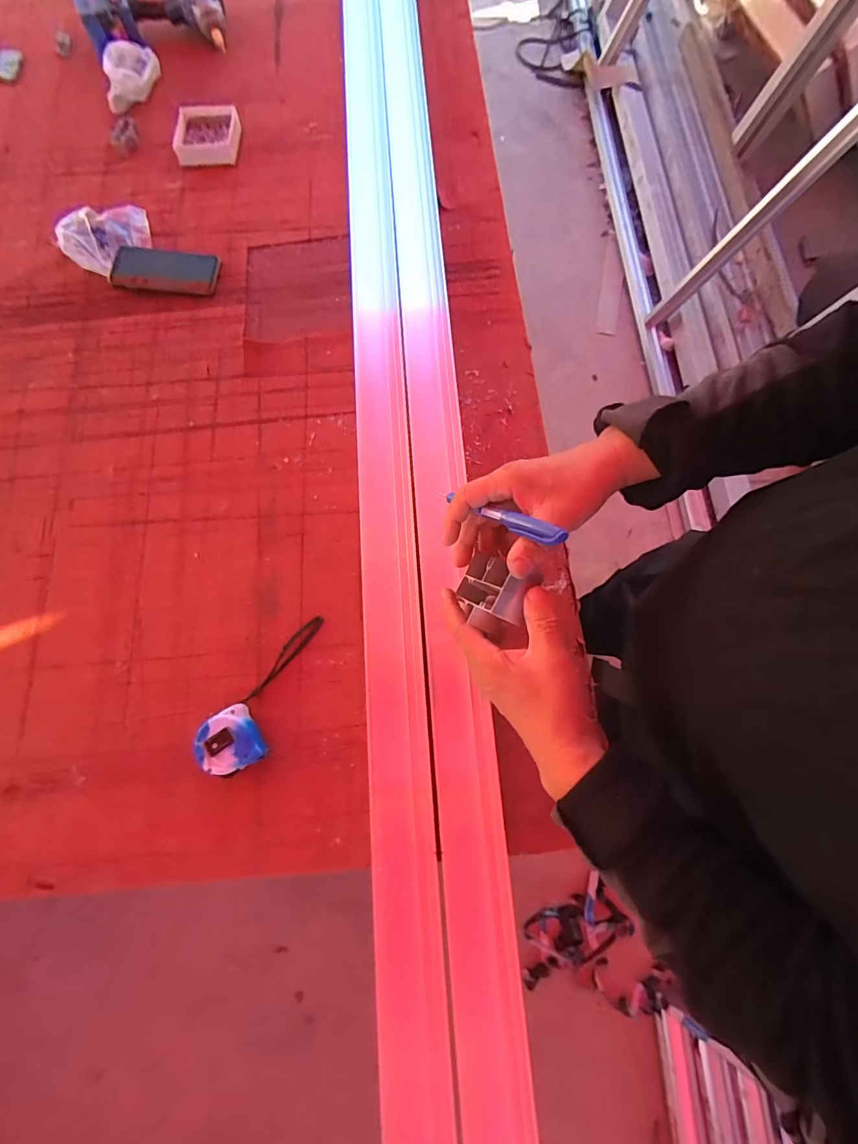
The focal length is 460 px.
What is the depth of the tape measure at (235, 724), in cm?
54.8
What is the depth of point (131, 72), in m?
0.819
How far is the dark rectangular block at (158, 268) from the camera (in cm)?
74.5
